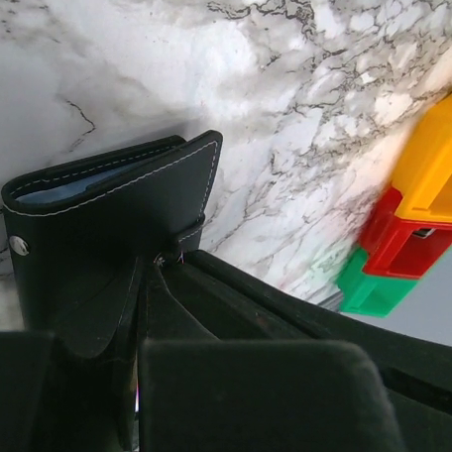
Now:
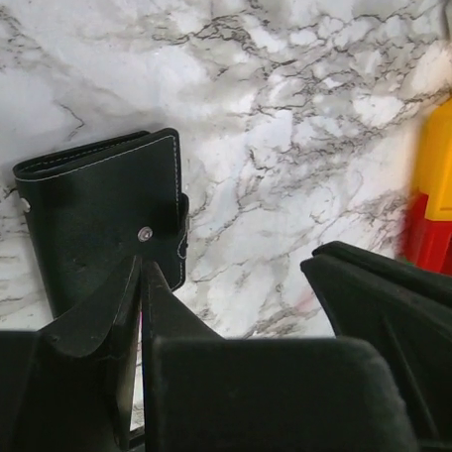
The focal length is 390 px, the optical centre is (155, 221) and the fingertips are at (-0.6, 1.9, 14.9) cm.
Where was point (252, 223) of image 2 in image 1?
[251, 230]
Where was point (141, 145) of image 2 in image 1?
[183, 156]
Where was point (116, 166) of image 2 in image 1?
[146, 184]
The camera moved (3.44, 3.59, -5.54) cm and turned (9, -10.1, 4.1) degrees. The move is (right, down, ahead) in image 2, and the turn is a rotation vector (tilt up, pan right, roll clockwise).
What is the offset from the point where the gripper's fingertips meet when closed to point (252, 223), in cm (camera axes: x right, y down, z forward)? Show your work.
Same point in image 1: (251, 230)
Lens distortion: small
With the camera's turn undone = (251, 230) rotated by (-9, 10.1, -4.1) degrees = (333, 285)
Parallax in x = 333 - 252 = 81 px
Pixels from centre = 333 - 155 = 178 px
Depth = (focal length * move right - pixels from centre * move ahead) / parallax = (390 * 3.44 - 178 * (-5.54)) / 81 = (1341.6 - (-986.12)) / 81 = 2327.72 / 81 = 28.7 cm
Right of the camera = (x - centre x) * depth / focal length = (252 - 155) * 28.7 / 390 = 7.1 cm
Down from the camera = (y - centre y) * depth / focal length = (223 - 221) * 28.7 / 390 = 0.1 cm
From the fingertips = (right, down, depth) - fingertips = (7.1, 0.1, 28.7) - (-0.6, 1.9, 14.9) = (7.7, -1.8, 13.8) cm
Would closing now pinch that exact spot? no
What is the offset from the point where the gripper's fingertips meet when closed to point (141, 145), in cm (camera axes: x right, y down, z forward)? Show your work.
Same point in image 1: (183, 156)
Lens distortion: small
With the camera's turn undone = (183, 156) rotated by (-9, 10.1, -4.1) degrees = (250, 213)
Parallax in x = 250 - 141 = 109 px
Pixels from centre = 250 - 155 = 95 px
Depth = (focal length * move right - pixels from centre * move ahead) / parallax = (390 * 3.44 - 95 * (-5.54)) / 109 = (1341.6 - (-526.3)) / 109 = 1867.9 / 109 = 17.1 cm
Right of the camera = (x - centre x) * depth / focal length = (141 - 155) * 17.1 / 390 = -0.6 cm
Down from the camera = (y - centre y) * depth / focal length = (145 - 221) * 17.1 / 390 = -3.3 cm
From the fingertips = (right, down, depth) - fingertips = (-0.6, -3.3, 17.1) - (-0.6, 1.9, 14.9) = (0.0, -5.2, 2.2) cm
Would closing now pinch that exact spot? no
